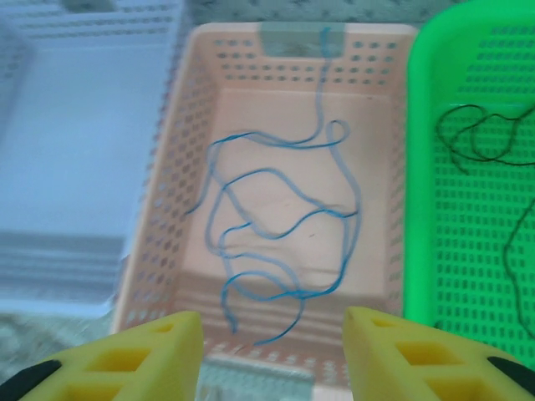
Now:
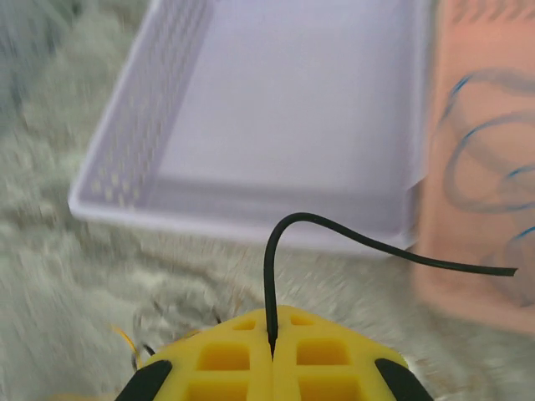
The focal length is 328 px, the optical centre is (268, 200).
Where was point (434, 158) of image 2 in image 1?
[140, 235]
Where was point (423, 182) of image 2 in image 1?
[128, 257]
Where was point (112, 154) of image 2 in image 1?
out of view
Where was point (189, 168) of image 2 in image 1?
[2, 222]
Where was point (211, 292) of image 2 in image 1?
[17, 338]
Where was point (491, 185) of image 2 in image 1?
[237, 230]
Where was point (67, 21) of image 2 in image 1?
out of view
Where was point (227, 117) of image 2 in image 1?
[39, 170]
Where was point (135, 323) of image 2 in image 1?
out of view
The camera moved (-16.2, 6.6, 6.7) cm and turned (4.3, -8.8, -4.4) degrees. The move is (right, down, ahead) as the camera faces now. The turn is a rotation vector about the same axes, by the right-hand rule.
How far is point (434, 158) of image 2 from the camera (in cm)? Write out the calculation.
In image 1: (140, 235)
Lens distortion: small
Without the rotation = (140, 235) rotated by (-4.3, 8.8, 4.4) degrees = (191, 250)
Disparity in x = 191 - 434 = -243 px
Pixels from centre = 191 - 268 = -77 px
Depth = (focal length · move right - pixels from centre · move ahead) / disparity = (328 · (-16.2) - (-77) · 6.7) / (-243) = (-5313.6 - (-515.9)) / (-243) = -4797.7 / (-243) = 19.7 cm
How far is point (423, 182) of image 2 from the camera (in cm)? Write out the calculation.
In image 1: (128, 257)
Lens distortion: small
Without the rotation = (128, 257) rotated by (-4.3, 8.8, 4.4) degrees = (178, 270)
Disparity in x = 178 - 423 = -245 px
Pixels from centre = 178 - 268 = -90 px
Depth = (focal length · move right - pixels from centre · move ahead) / disparity = (328 · (-16.2) - (-90) · 6.7) / (-245) = (-5313.6 - (-603)) / (-245) = -4710.6 / (-245) = 19.2 cm
